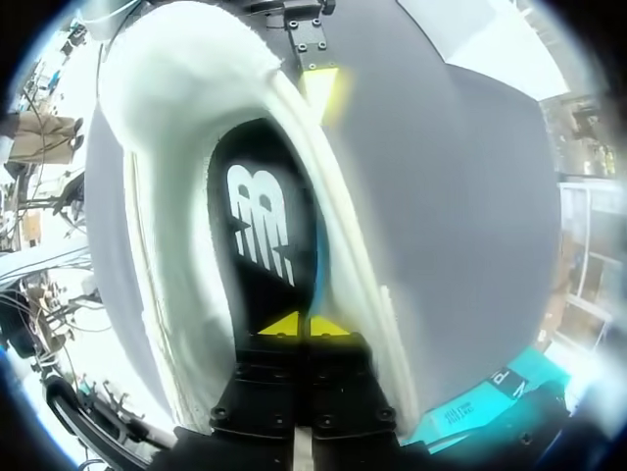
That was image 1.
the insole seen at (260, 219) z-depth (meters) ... 0.11
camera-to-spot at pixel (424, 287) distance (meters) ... 0.14
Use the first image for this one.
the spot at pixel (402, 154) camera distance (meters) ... 0.13
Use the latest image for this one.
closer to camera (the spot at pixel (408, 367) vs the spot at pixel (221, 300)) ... spot at pixel (221, 300)
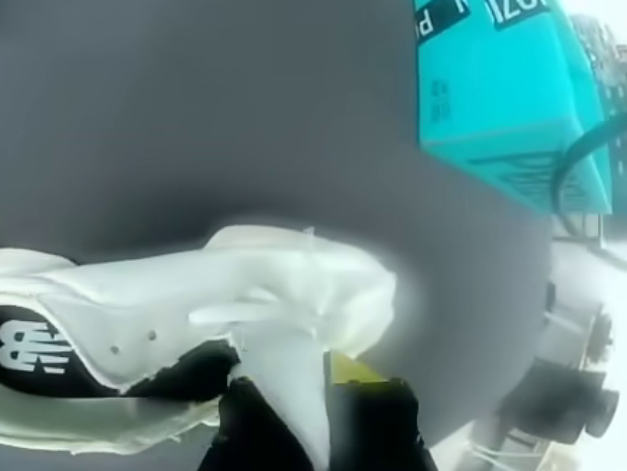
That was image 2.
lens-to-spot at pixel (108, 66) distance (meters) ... 0.14
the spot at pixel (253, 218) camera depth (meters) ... 0.20
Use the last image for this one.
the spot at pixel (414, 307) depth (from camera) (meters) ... 0.28
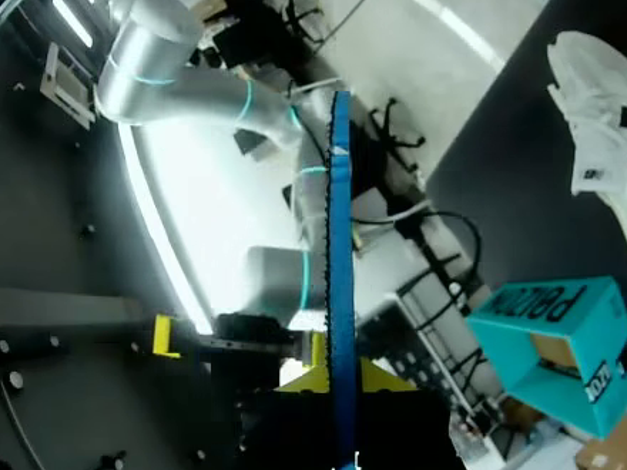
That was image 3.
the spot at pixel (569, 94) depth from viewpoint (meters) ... 0.21
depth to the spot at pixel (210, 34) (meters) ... 2.64
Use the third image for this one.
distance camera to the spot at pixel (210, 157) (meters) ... 3.43
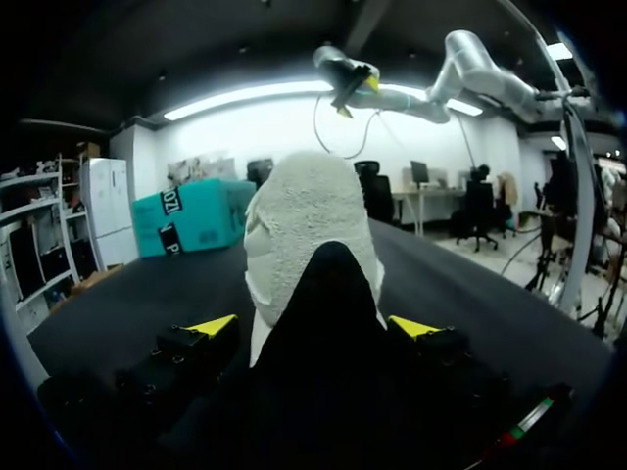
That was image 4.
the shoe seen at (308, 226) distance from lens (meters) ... 0.08
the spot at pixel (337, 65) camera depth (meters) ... 0.34
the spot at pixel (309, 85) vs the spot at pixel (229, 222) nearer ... spot at pixel (229, 222)
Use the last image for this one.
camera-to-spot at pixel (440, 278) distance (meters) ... 0.20
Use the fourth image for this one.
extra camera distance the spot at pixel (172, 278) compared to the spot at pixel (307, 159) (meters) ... 0.19
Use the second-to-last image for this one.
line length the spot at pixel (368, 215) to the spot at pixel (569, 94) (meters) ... 3.05
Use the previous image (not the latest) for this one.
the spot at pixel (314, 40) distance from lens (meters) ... 2.59
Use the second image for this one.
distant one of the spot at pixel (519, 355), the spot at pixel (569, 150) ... spot at pixel (519, 355)
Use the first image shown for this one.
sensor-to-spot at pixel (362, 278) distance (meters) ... 0.09
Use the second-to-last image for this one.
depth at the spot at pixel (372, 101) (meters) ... 2.43
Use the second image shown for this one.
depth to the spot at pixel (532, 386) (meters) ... 1.33
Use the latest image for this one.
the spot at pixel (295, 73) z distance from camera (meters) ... 2.23
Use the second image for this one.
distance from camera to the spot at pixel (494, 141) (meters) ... 0.22
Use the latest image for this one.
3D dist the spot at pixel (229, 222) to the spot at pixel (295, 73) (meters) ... 2.95
